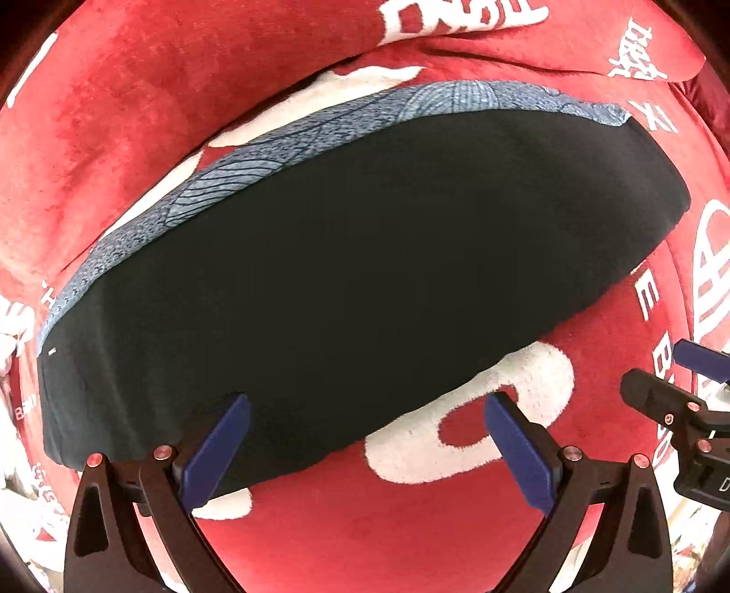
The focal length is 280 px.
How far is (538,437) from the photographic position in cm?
7.1

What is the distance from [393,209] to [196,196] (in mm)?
120

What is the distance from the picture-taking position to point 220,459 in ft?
0.251

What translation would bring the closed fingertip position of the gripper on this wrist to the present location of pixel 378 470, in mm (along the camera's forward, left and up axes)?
(4, -6, -50)

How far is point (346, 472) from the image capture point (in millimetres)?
136

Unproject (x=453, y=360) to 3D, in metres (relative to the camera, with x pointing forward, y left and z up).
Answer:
(0.126, -0.040, -0.022)

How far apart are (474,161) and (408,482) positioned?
183mm

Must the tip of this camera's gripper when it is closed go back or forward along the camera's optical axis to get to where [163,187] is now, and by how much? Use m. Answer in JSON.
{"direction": "forward", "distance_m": 0.052}

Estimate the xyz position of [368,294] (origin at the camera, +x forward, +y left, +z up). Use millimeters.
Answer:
(132, -1, 8)

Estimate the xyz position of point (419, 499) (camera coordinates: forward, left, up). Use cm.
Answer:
(13.1, -2.9, -10.4)

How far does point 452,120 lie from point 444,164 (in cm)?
4.0

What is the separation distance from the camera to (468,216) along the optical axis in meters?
0.134

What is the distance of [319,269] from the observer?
0.136 meters

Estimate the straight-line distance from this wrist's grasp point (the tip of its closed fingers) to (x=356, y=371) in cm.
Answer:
1.0

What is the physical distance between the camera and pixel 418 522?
128mm

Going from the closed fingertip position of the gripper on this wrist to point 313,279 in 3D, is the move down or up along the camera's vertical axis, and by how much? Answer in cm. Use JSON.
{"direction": "up", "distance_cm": 5.1}

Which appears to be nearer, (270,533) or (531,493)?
(531,493)

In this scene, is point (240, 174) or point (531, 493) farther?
point (240, 174)

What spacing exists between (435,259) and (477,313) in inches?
1.28

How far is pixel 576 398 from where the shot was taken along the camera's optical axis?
127 millimetres

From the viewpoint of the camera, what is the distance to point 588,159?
0.136m

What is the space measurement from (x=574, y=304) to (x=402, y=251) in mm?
99

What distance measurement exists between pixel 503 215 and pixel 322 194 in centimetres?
9.7

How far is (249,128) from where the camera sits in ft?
0.571

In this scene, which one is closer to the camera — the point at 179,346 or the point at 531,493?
the point at 531,493
